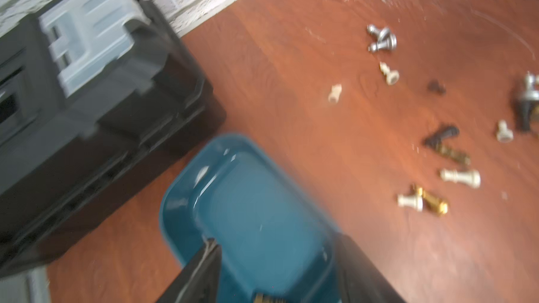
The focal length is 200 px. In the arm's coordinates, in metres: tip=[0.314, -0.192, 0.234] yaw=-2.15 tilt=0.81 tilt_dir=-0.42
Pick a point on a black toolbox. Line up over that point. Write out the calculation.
Black toolbox: at (86, 145)
Where the gripper would land: (304, 213)
Gap right in the picture ≈ -0.220 m
Gap up in the picture ≈ 0.070 m
Picture right, in the arm's axes = (cos(yaw), sin(yaw)) = (cos(-2.15), sin(-2.15)) = (-0.547, -0.837)
Picture up, in the arm's axes = (-sin(yaw), cos(yaw)) = (0.837, -0.547)
Move = gap right · picture right + gap up · picture up = -0.220 · (-0.547, -0.837) + 0.070 · (0.837, -0.547) = (0.179, 0.146) m
Target = tip + move = (0.314, -0.192) + (0.179, 0.146) = (0.493, -0.046) m
Distance to move = √(0.179² + 0.146²) = 0.231 m
Lined up before moving (within 0.02 m)? 0.231 ≥ 0.02, so no
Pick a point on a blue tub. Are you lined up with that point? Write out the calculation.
Blue tub: at (231, 199)
Where the gripper would land: (304, 213)
Gap right in the picture ≈ -0.116 m
Gap up in the picture ≈ 0.020 m
Picture right, in the arm's axes = (cos(yaw), sin(yaw)) = (cos(-2.15), sin(-2.15)) = (-0.547, -0.837)
Picture up, in the arm's axes = (-sin(yaw), cos(yaw)) = (0.837, -0.547)
Move = gap right · picture right + gap up · picture up = -0.116 · (-0.547, -0.837) + 0.020 · (0.837, -0.547) = (0.080, 0.086) m
Target = tip + move = (0.314, -0.192) + (0.080, 0.086) = (0.394, -0.106) m
Distance to move = √(0.080² + 0.086²) = 0.117 m
Lined up (within 0.02 m)? 0.117 ≥ 0.02, so no
